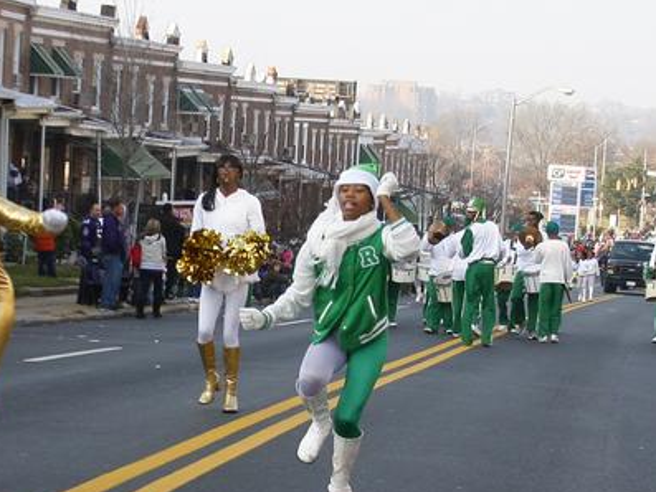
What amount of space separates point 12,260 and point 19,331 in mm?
16962

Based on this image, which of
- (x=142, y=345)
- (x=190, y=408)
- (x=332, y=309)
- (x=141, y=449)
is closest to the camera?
(x=332, y=309)

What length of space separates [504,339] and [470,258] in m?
2.26

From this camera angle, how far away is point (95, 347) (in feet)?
68.3

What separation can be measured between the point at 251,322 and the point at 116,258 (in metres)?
19.7

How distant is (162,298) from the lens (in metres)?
29.7

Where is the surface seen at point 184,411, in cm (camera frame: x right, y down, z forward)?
(-115, 133, 1361)

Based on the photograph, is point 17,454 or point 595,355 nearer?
point 17,454

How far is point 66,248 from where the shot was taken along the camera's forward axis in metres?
43.5

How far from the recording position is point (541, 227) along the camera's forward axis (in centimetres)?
2949

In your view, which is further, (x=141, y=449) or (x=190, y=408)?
(x=190, y=408)

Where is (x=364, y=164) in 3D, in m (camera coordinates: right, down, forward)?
(0.20, -0.46, 9.72)

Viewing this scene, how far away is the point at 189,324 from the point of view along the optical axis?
27.4 meters

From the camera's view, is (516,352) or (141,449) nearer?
(141,449)

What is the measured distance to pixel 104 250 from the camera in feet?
96.8

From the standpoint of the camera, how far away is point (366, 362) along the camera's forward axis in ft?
30.7

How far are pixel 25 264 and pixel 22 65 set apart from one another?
14426 millimetres

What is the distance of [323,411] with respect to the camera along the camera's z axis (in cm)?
972

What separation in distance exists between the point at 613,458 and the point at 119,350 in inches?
354

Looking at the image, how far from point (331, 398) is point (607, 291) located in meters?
52.2

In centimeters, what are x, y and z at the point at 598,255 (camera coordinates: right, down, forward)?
(1145, 41, 7335)

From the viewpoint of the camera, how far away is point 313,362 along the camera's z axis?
9.48 meters

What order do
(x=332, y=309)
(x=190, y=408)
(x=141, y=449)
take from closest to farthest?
(x=332, y=309) → (x=141, y=449) → (x=190, y=408)
